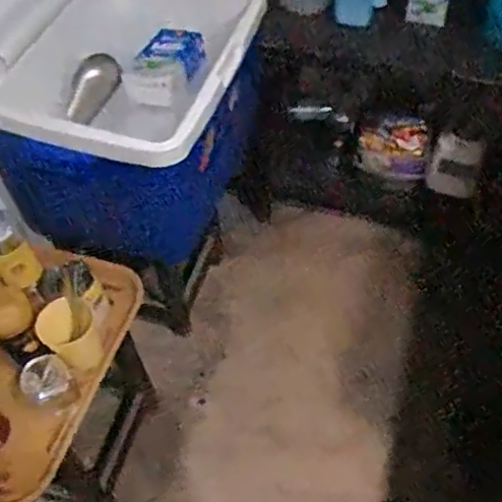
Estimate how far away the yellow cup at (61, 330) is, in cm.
98.9
